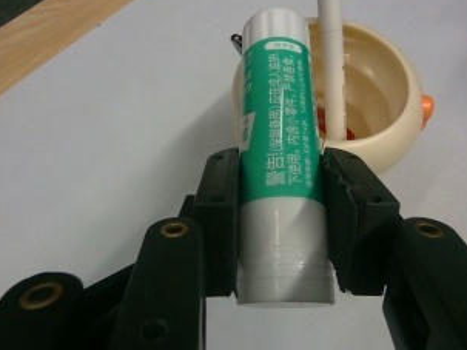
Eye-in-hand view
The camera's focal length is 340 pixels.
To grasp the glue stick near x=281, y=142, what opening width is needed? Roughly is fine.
Just about 23 millimeters.

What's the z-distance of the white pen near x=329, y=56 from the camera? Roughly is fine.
Roughly 183 millimeters from the viewpoint.

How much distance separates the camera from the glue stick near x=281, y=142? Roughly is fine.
Close to 97 millimeters.

